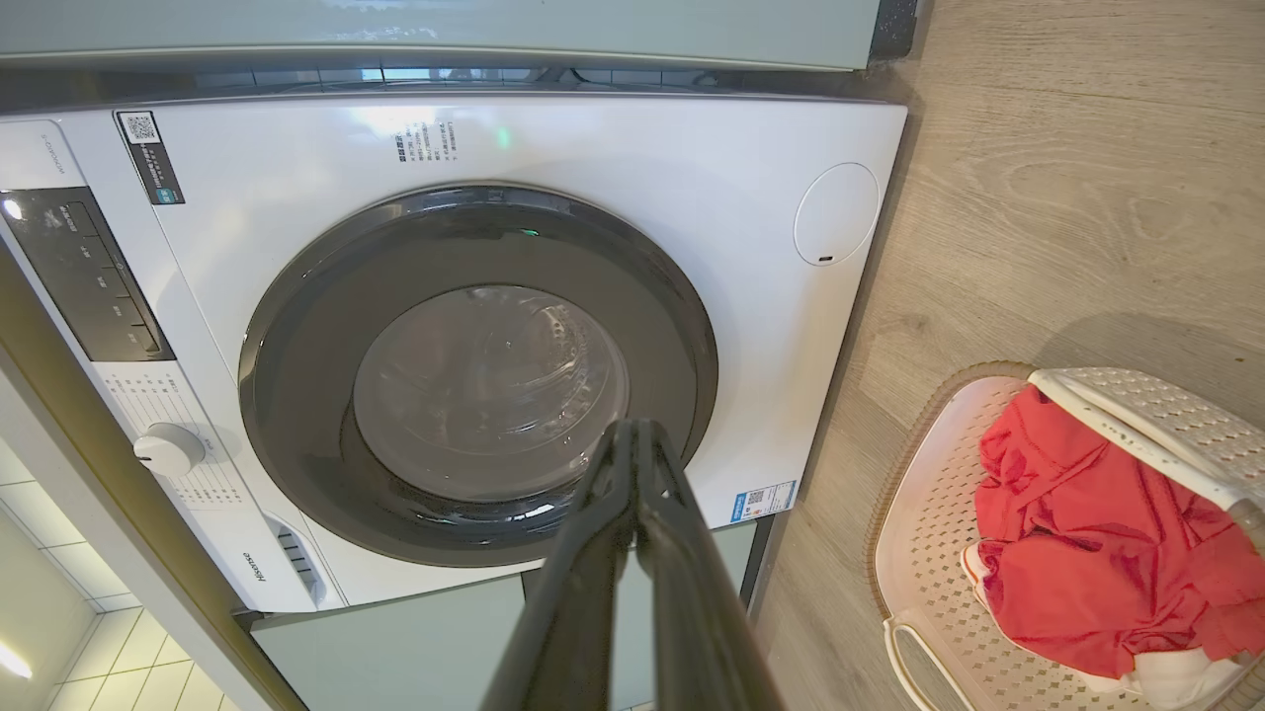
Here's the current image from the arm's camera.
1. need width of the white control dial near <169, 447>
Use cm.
5.6
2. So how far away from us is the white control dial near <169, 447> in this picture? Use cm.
45.3
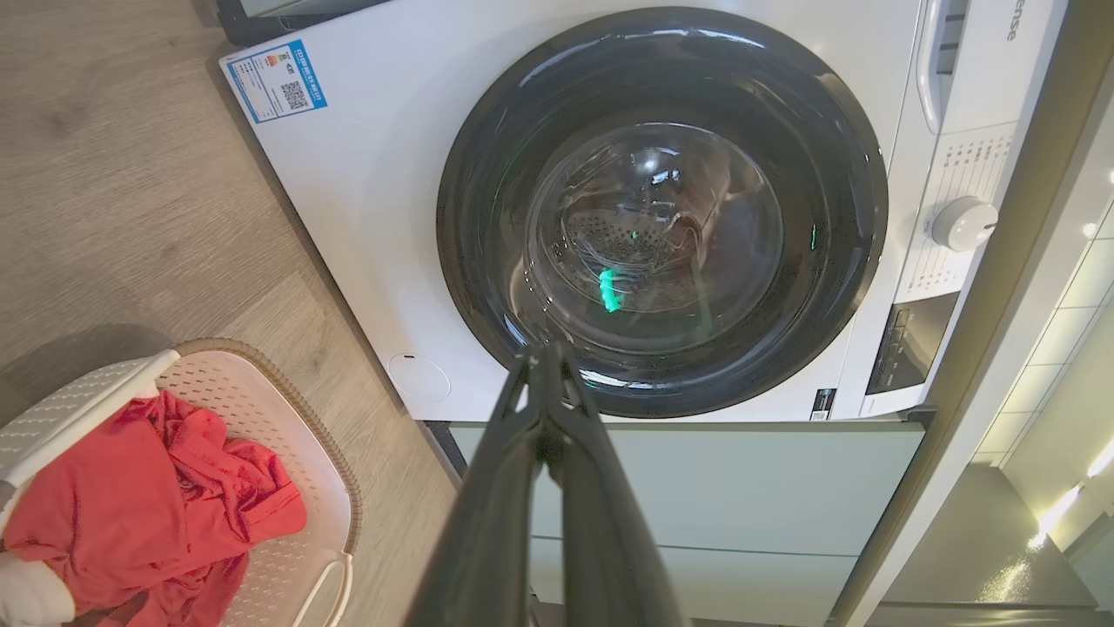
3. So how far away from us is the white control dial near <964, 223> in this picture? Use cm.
40.5
